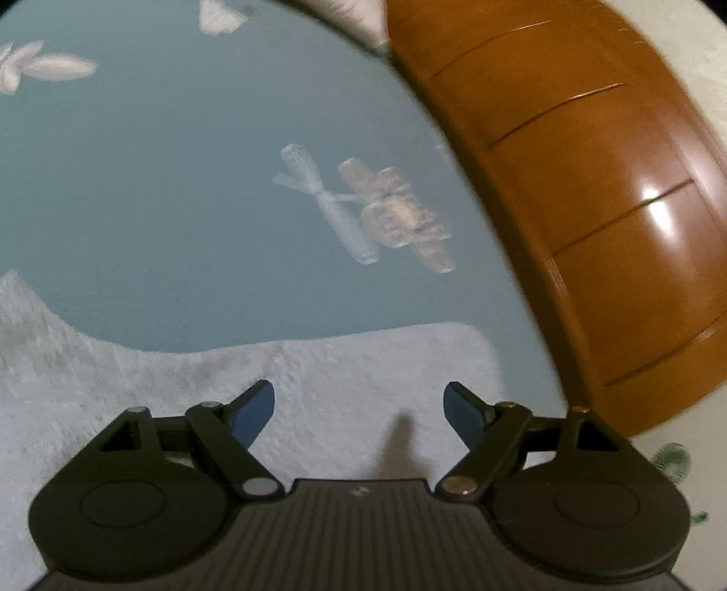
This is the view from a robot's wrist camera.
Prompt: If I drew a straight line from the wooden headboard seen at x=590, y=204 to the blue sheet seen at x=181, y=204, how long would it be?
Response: 0.615 m

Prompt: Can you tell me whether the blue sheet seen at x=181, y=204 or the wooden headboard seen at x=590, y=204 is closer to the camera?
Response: the blue sheet

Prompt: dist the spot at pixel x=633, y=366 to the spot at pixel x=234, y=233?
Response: 0.604 m

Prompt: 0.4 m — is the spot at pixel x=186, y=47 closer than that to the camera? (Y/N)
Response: Y

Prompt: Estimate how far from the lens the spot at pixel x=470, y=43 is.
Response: 0.607 m

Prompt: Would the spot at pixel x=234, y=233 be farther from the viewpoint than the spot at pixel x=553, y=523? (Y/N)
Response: Y

